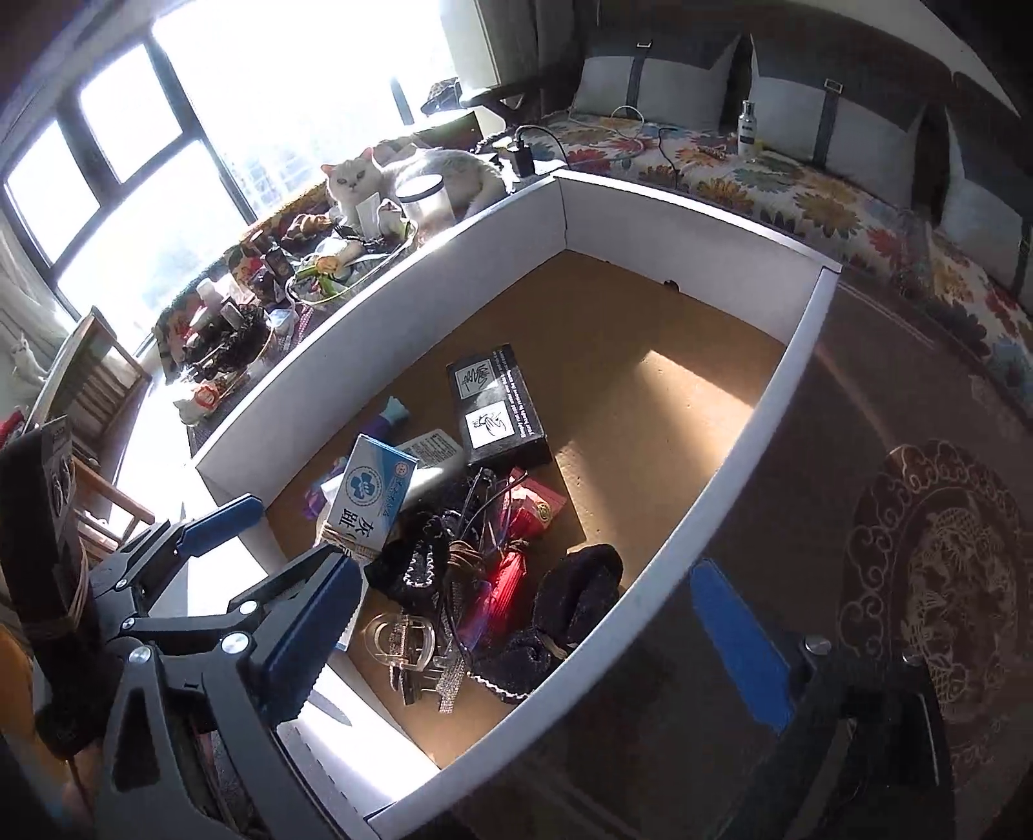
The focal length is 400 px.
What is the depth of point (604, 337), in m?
0.348
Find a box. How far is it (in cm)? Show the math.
Location: (500, 427)
Opposite edges: (459, 426), (531, 401)
Apparent size = √((531 - 459)² + (426 - 401)²) = 76 px
Actual size ≈ 5.5 cm
Depth = focal length × actual size / apparent size = 400 × 5.5 / 76 = 28.9 cm
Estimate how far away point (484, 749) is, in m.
0.120
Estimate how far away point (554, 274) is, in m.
0.410
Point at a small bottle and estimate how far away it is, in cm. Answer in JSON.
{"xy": [751, 141], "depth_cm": 63.2}
